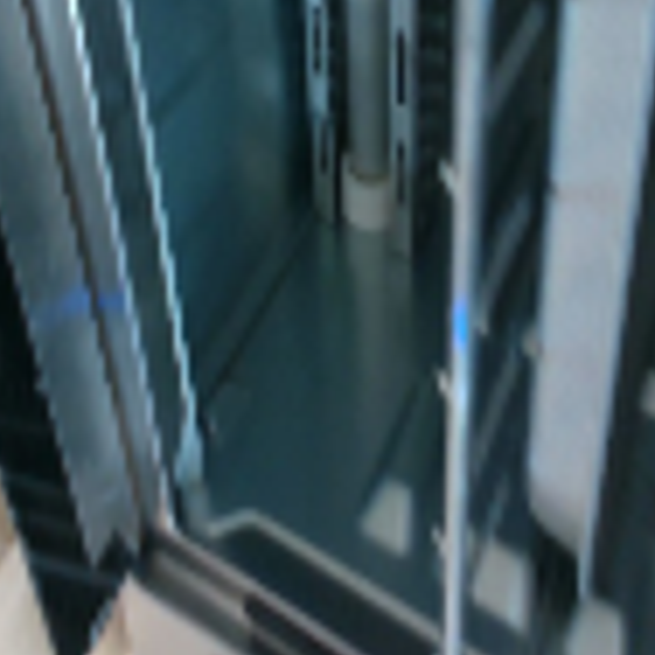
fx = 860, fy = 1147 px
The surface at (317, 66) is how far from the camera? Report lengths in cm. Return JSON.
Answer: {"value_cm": 23.4}
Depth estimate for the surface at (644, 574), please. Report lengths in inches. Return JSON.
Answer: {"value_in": 7.4}
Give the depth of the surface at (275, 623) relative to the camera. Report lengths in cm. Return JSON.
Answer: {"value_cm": 19.5}
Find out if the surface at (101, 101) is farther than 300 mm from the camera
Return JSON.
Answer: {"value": false}
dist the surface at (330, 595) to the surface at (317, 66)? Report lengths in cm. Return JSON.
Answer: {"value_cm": 10.7}
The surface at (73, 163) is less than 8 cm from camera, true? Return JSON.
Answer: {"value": false}
